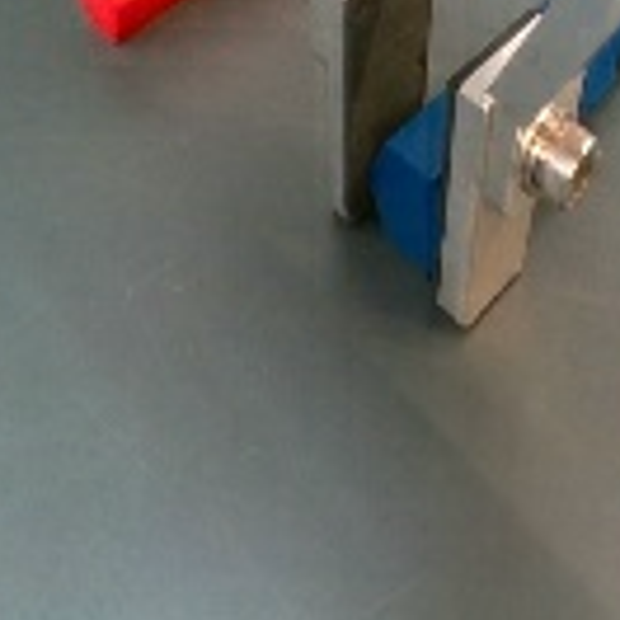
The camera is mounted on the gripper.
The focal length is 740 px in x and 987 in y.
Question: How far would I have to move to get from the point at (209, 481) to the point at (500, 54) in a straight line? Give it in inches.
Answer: Just about 2.9 in.

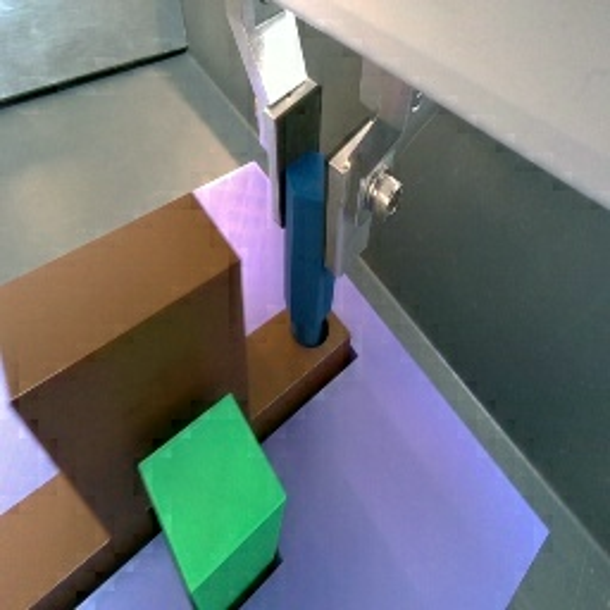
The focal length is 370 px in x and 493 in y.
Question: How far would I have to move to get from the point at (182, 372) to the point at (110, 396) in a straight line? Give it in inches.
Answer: Just about 0.8 in.

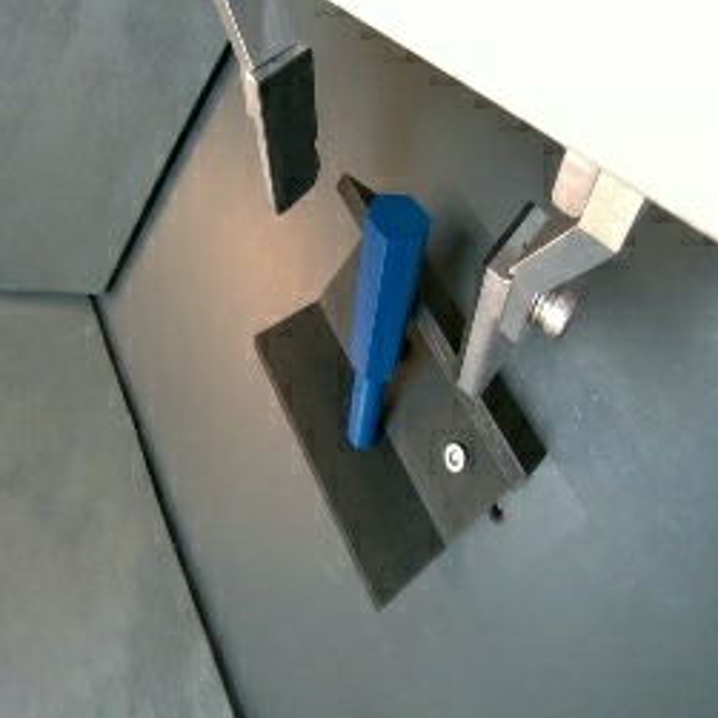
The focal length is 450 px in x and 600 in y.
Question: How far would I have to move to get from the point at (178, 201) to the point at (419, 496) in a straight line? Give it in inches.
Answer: Just about 9.2 in.

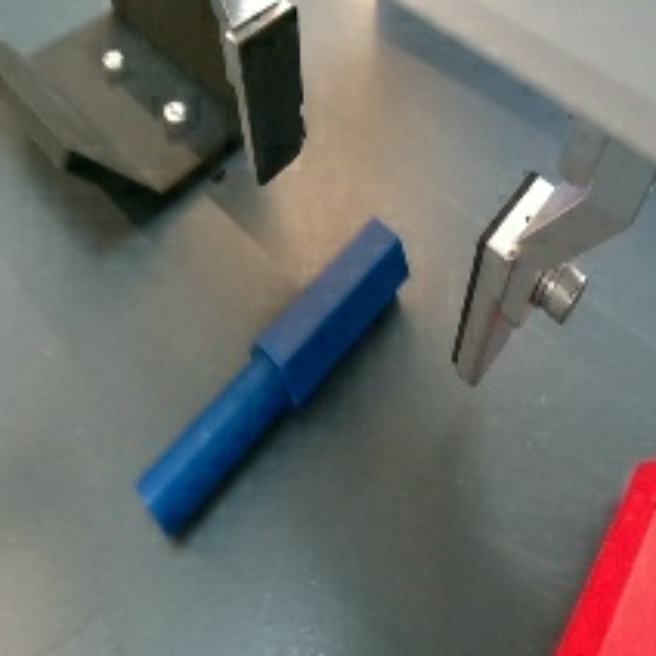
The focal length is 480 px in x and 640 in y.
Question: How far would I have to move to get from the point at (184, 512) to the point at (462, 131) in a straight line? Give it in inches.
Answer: Just about 6.8 in.

